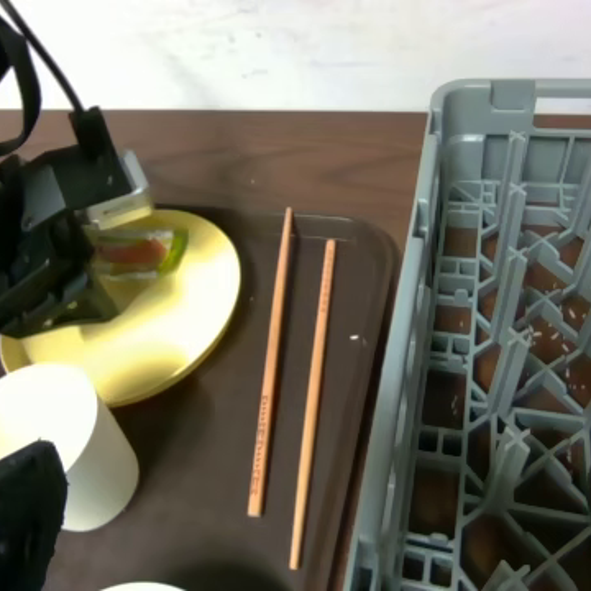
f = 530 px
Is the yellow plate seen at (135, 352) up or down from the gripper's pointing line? Down
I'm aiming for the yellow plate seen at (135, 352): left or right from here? Left
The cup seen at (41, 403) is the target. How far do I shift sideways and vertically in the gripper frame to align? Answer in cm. 14.9 cm left; 10.3 cm down
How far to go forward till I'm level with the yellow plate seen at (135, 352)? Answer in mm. Roughly 261 mm
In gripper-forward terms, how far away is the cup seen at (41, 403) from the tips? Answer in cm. Roughly 16.4 cm
